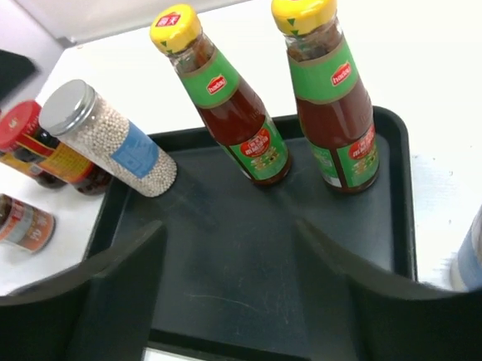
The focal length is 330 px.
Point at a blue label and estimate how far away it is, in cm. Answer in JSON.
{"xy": [136, 154], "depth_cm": 34.7}
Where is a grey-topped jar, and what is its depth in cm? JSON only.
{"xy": [76, 114], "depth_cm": 28.6}
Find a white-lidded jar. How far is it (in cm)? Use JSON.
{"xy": [476, 268], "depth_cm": 17.1}
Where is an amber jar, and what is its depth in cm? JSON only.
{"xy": [20, 136], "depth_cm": 34.0}
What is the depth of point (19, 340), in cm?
5.4
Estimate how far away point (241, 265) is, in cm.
31.7
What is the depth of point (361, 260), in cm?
9.3
